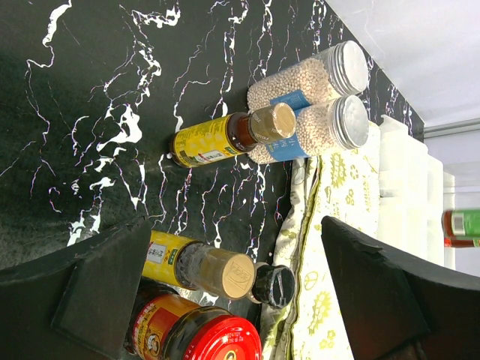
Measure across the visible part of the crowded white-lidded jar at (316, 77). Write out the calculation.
Actual size ~ 15.4 cm
Opposite edges: (248, 98), (366, 63)
Apparent size = sqrt((366 - 248)**2 + (98 - 63)**2) = 123 px
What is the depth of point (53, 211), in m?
0.250
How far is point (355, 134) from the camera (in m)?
0.306
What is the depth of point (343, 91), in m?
0.319
